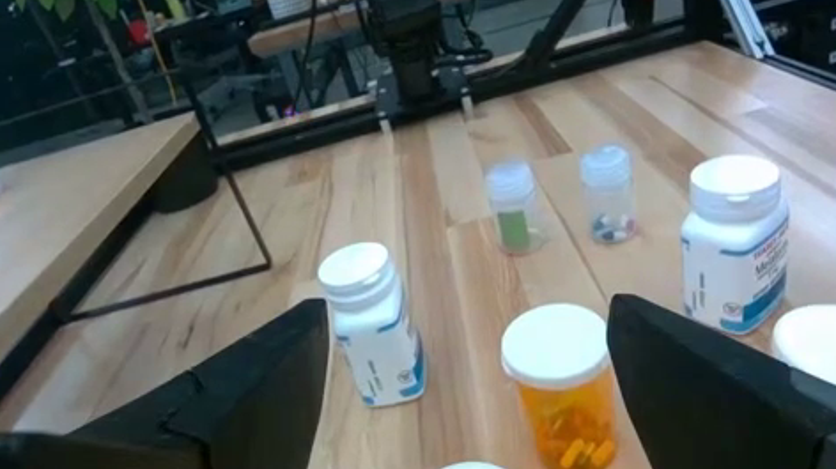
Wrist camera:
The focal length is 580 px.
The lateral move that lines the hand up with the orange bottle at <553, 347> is 4.5 cm right.
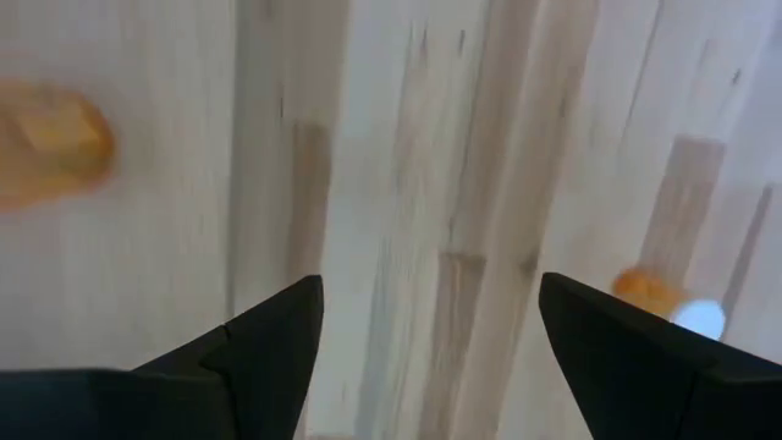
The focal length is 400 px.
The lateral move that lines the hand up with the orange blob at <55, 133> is 24.9 cm left.
